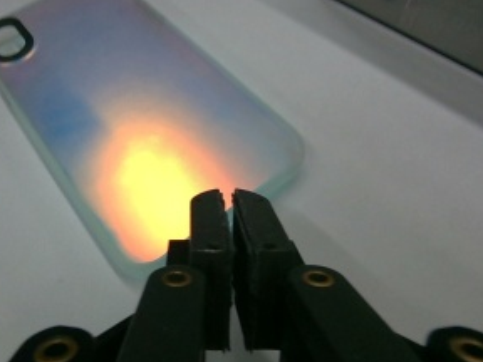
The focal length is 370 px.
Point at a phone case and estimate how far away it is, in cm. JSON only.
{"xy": [150, 133], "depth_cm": 14.1}
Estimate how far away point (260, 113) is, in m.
0.141
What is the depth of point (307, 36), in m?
0.160
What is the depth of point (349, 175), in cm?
12.5
